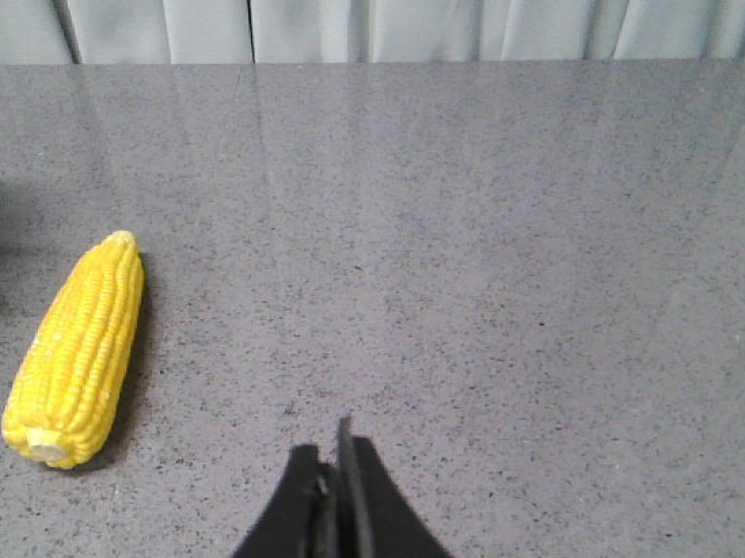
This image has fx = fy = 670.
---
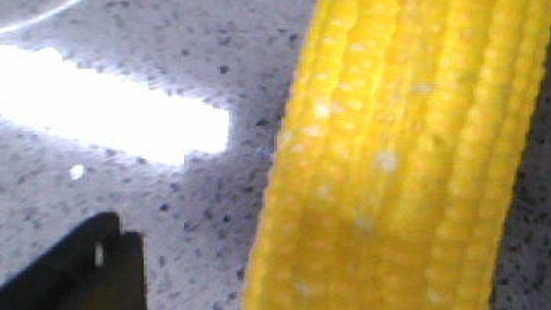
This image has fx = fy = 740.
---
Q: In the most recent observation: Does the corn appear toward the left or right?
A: Right.
